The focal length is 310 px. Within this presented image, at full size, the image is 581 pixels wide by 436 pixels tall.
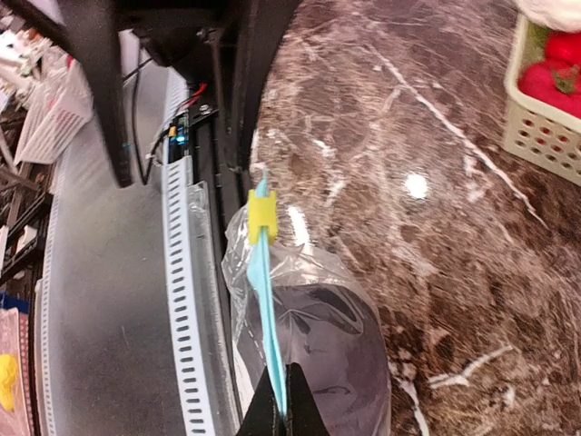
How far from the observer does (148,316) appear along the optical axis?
0.326m

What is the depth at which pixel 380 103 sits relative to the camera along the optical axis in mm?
291

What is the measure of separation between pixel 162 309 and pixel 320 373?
266 mm

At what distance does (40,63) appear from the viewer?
0.783 metres

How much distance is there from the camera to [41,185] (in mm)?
2643

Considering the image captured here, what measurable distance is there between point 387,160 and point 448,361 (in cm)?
17.9

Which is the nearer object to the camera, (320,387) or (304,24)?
(320,387)

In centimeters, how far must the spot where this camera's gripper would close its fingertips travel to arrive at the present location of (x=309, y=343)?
1.7

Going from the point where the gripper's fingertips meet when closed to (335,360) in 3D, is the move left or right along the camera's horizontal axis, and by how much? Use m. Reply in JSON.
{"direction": "right", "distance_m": 0.020}

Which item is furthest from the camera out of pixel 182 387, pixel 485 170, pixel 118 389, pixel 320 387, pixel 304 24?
pixel 304 24

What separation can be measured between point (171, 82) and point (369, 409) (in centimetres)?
54.4

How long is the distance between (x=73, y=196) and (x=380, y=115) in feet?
1.843

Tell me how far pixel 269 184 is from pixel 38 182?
3651 millimetres

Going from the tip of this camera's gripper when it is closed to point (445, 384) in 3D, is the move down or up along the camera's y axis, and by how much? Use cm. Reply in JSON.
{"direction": "down", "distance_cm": 7.1}

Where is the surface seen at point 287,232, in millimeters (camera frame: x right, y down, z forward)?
(5, 13, 288)

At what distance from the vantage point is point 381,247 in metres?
0.245

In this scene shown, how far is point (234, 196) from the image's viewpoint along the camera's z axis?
330 millimetres

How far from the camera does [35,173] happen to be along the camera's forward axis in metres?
2.847

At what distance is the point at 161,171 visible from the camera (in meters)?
0.402

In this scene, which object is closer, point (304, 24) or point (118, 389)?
point (118, 389)

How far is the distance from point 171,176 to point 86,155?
31.1 centimetres

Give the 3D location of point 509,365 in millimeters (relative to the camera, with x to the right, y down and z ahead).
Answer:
(167, 108, 168)

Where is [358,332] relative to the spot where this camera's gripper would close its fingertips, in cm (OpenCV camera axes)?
(3.0, -0.6, 2.4)

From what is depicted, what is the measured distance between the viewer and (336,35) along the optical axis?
35.3cm

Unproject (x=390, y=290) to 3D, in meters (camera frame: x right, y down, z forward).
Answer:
(0.086, 0.056, 0.230)

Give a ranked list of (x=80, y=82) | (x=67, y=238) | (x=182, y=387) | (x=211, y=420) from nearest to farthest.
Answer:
1. (x=211, y=420)
2. (x=182, y=387)
3. (x=67, y=238)
4. (x=80, y=82)

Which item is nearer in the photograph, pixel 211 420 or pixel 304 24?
pixel 211 420
